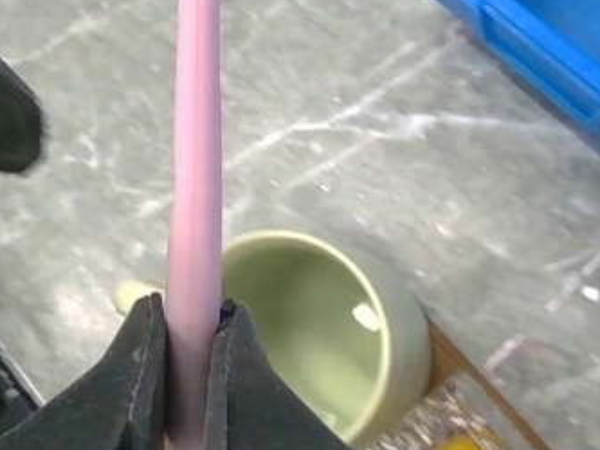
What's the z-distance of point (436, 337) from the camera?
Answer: 38.4 cm
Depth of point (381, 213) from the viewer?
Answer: 42.1 cm
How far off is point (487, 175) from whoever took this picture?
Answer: 41.1 cm
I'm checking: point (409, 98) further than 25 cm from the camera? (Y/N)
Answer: Y
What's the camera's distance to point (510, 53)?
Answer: 39.1 cm
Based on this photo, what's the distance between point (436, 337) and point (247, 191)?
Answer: 13.3 cm
